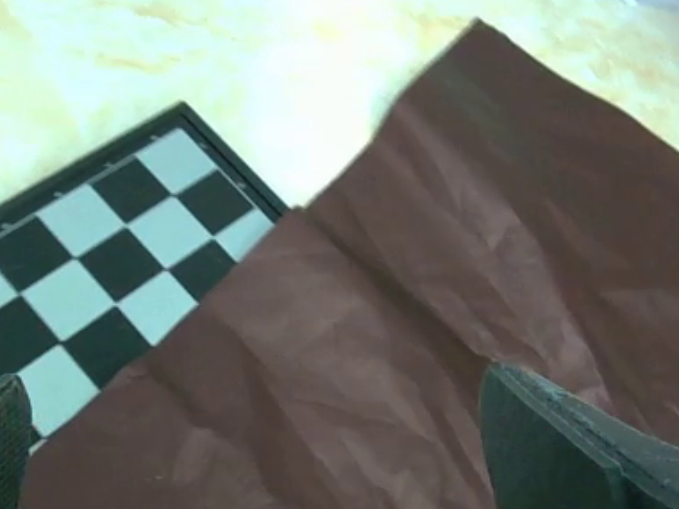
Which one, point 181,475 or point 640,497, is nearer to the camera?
point 640,497

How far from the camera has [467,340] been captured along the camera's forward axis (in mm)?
481

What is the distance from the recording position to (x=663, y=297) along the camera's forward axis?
0.544m

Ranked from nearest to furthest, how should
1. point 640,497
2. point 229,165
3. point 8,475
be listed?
point 640,497, point 8,475, point 229,165

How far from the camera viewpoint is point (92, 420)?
1.206ft

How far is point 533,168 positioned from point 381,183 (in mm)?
114

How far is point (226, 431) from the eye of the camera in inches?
15.07

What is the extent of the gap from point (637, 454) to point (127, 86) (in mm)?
460

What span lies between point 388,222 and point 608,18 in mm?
320

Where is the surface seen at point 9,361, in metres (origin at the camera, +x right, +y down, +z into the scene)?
(-0.167, 0.054, 0.373)

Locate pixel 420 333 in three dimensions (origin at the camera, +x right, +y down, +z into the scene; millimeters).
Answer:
(45, 45, 446)

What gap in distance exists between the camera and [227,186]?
0.465 metres

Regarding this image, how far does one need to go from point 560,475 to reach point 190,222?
0.355 m

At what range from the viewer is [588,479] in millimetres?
104

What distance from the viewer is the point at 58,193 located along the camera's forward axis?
428 mm

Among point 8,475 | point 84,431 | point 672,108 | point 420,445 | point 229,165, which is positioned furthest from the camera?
point 672,108

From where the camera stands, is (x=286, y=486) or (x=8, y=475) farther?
(x=286, y=486)

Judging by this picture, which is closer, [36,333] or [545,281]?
[36,333]

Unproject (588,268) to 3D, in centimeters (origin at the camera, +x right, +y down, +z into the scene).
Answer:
(16.3, 1.0, 53.0)

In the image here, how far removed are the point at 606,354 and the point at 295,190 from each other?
0.221 meters

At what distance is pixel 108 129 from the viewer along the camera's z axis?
0.482 metres

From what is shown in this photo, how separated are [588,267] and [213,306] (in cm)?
26.0

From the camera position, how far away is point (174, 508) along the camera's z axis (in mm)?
356
